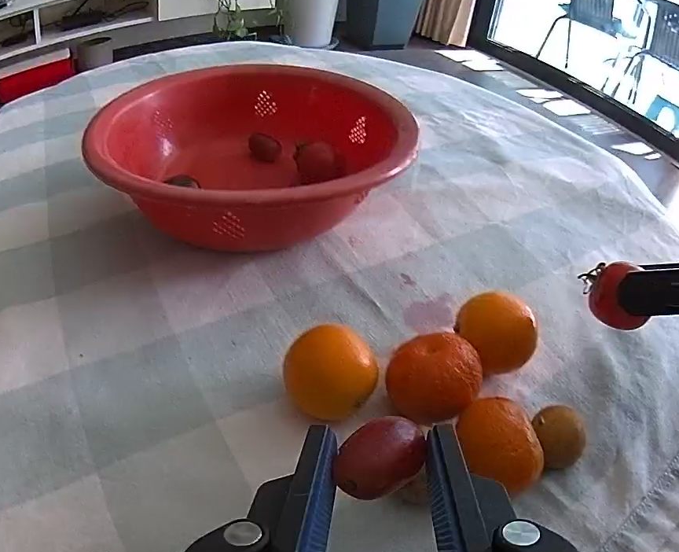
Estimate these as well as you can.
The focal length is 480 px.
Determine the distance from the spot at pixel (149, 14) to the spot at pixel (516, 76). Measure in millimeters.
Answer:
about 1781 millimeters
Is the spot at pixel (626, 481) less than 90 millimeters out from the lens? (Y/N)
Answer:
N
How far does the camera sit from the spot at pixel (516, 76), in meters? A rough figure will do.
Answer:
about 2.25 meters
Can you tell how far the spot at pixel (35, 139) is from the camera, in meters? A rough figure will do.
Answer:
about 0.36 meters
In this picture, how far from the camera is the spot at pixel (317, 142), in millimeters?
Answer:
about 312 millimeters
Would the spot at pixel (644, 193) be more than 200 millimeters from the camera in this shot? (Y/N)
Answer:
Y
